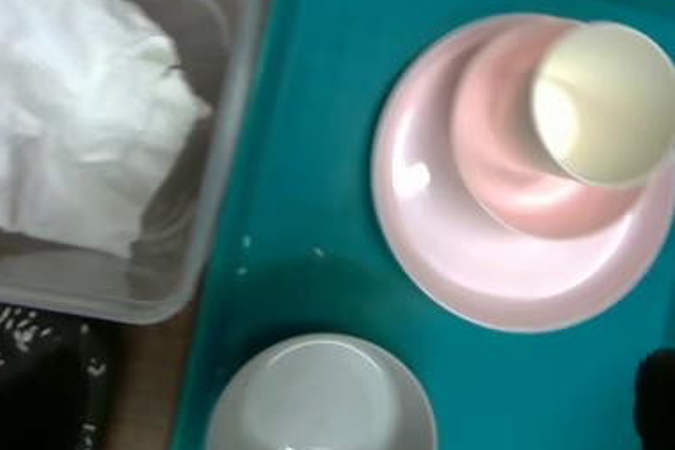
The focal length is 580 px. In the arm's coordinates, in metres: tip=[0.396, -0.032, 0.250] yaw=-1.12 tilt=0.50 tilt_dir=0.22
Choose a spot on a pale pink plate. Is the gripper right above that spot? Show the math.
Pale pink plate: at (558, 208)
Spot straight below the gripper: (310, 234)
Gap right in the image ≈ 0.145 m
Gap up in the image ≈ 0.018 m
Image right, in the arm's axes = (cos(yaw), sin(yaw)) = (cos(-1.12), sin(-1.12)) = (0.436, -0.900)
Image up, in the arm's axes = (-sin(yaw), cos(yaw)) = (0.900, 0.436)
Move = gap right × image right + gap up × image up = 0.145 × (0.436, -0.900) + 0.018 × (0.900, 0.436) = (0.079, -0.123) m
New position = tip + move = (0.396, -0.032) + (0.079, -0.123) = (0.475, -0.155) m
Length of the move = √(0.079² + (-0.123)²) = 0.146 m
Lined up (within 0.02 m)? 0.146 ≥ 0.02, so no
